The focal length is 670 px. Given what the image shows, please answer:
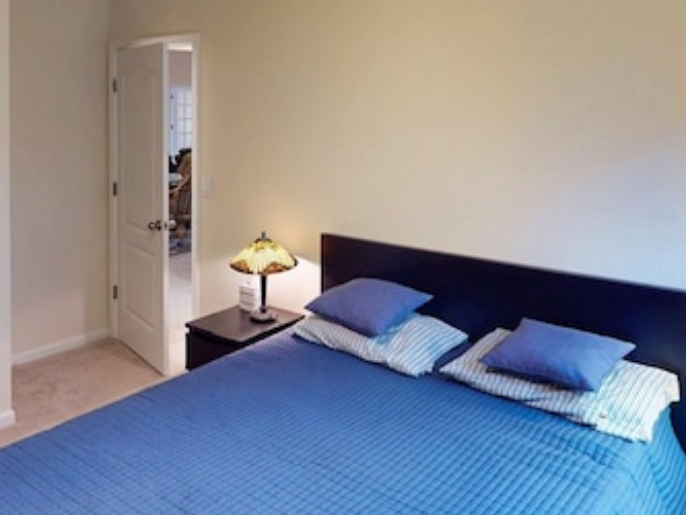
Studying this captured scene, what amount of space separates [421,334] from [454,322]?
0.26 m

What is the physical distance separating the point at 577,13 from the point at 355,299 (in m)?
1.42

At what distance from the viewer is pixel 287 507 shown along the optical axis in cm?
170

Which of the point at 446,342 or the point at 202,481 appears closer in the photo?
the point at 202,481

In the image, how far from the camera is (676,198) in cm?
247

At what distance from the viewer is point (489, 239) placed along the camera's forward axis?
2.92 metres

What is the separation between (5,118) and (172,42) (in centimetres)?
116

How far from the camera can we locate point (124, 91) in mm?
4309

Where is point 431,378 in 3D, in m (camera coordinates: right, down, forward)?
(0.33, 0.46, 2.62)

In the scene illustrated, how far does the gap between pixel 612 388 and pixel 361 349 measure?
3.05 ft

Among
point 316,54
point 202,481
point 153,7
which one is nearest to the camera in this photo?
point 202,481

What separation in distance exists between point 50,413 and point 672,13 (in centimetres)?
342

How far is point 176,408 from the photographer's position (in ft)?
7.31

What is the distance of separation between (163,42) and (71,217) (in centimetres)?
137

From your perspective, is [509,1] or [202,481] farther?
[509,1]

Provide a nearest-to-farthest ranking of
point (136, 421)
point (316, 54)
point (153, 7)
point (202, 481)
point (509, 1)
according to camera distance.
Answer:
point (202, 481) → point (136, 421) → point (509, 1) → point (316, 54) → point (153, 7)

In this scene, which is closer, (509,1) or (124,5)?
(509,1)

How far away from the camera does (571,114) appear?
105 inches

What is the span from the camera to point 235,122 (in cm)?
374

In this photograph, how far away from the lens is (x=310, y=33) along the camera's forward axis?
3.36m

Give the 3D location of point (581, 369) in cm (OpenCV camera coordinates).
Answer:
(77, 36, 227)

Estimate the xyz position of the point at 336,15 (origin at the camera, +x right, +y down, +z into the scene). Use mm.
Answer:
(-35, -1177, 3252)

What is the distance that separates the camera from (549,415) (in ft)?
7.54
